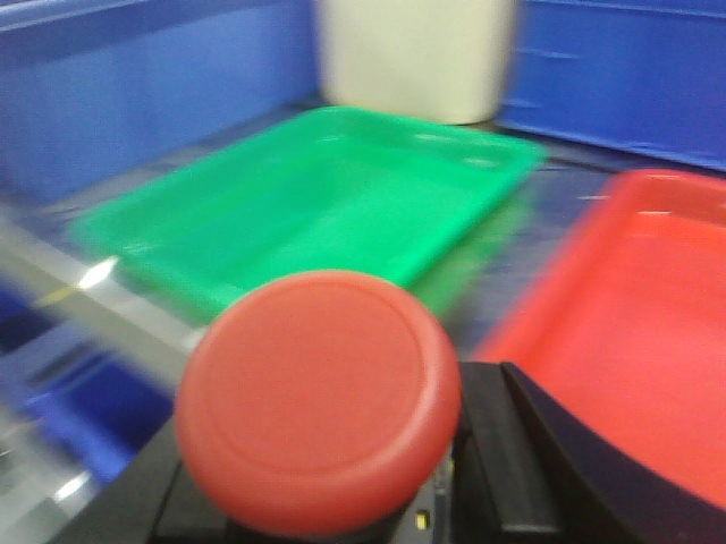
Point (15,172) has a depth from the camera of 49.5 cm.
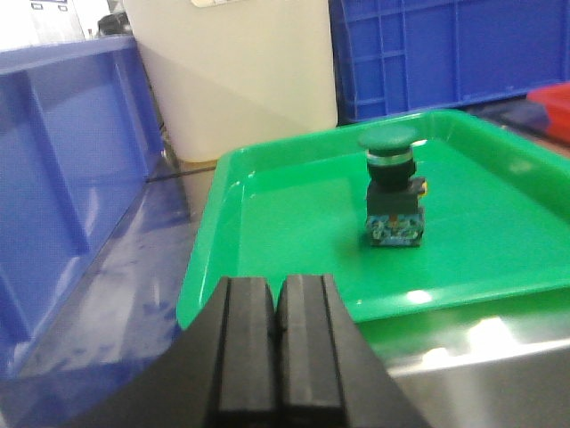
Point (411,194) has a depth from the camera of 27.3 cm.
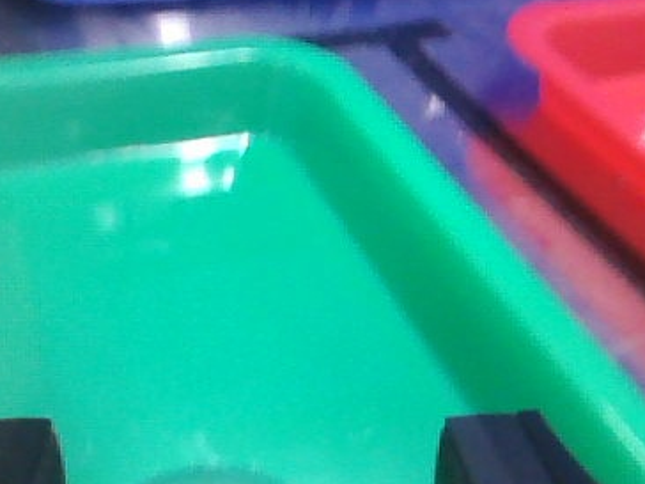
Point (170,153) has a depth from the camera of 30.5 cm.
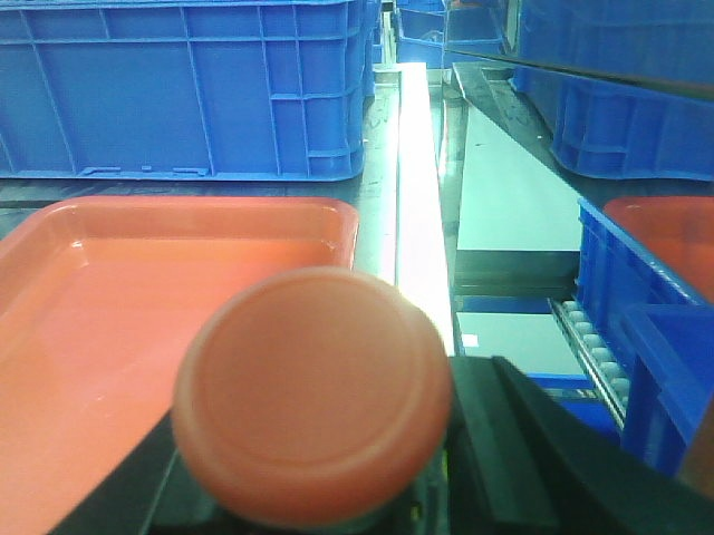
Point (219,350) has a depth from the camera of 7.9 cm.
